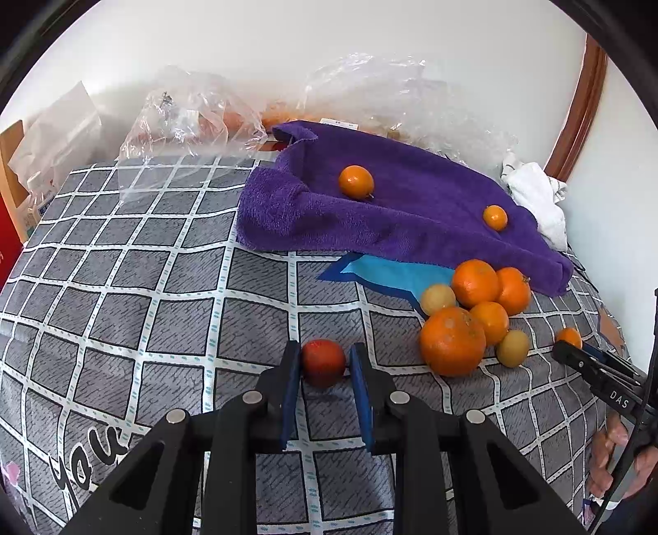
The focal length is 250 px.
Operator: Seen from the camera, which is farther off, point (432, 182) or point (206, 148)?
Robot: Point (432, 182) is further away.
Operator: I'm wondering how far point (435, 362) is from point (432, 182).
Robot: Around 10.9 inches.
Operator: Can you tell how far point (341, 469) is from the camera?
Robot: Point (341, 469) sits about 3.4 inches away.
Operator: Depth to point (147, 352), please.
Robot: That's 4.1 inches.
